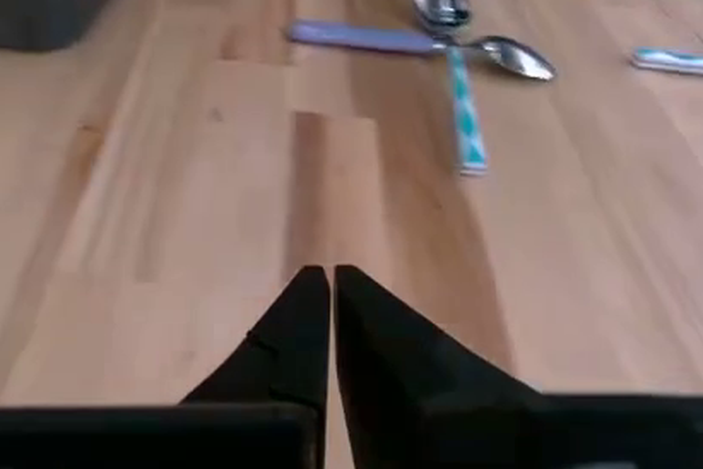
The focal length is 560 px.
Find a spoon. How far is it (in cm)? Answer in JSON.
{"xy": [513, 55], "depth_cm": 33.8}
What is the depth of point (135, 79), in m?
0.299
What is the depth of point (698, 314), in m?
0.228
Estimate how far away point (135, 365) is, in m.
0.191
